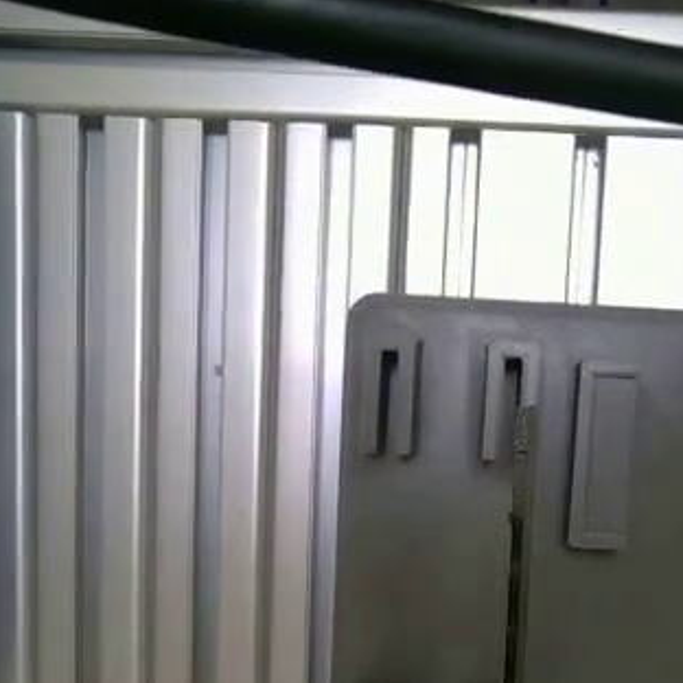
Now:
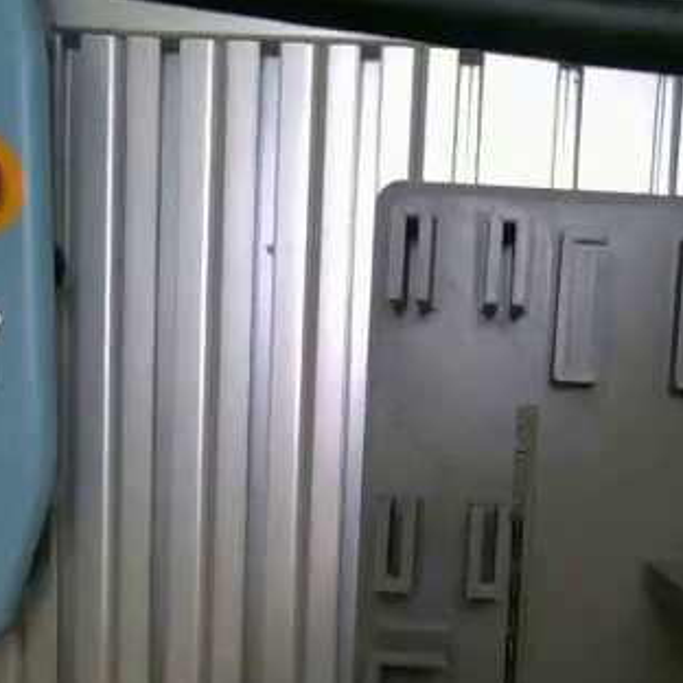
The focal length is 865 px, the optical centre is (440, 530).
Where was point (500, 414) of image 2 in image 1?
[501, 583]
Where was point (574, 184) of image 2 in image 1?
[594, 300]
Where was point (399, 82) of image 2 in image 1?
[375, 168]
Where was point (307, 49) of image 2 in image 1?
[261, 128]
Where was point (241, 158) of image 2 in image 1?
[182, 263]
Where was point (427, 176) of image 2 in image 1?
[411, 289]
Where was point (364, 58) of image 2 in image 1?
[332, 136]
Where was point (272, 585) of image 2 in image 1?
out of view
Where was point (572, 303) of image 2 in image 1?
[592, 452]
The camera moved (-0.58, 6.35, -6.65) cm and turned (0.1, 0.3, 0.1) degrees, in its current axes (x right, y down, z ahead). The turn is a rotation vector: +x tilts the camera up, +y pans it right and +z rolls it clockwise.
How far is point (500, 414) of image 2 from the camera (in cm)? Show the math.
In image 1: (501, 583)
Lens distortion: small
Without the rotation = (501, 583) rotated by (-0.1, -0.3, -0.1) degrees = (497, 584)
Shift in y = 584 - 414 = 170 px
Pixels from centre = 584 - 530 = 54 px
Depth = (focal length * move down - pixels from centre * move ahead) / shift = (865 * 6.35 - 54 * (-6.65)) / 170 = (5492.75 - (-359.1)) / 170 = 5851.85 / 170 = 34.4 cm
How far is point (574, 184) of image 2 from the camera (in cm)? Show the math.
In image 1: (594, 300)
Lens distortion: small
Without the rotation = (594, 300) rotated by (-0.1, -0.3, -0.1) degrees = (589, 302)
Shift in y = 302 - 184 = 118 px
Pixels from centre = 302 - 530 = -228 px
Depth = (focal length * move down - pixels from centre * move ahead) / shift = (865 * 6.35 - (-228) * (-6.65)) / 118 = (5492.75 - 1516.2) / 118 = 3976.55 / 118 = 33.7 cm
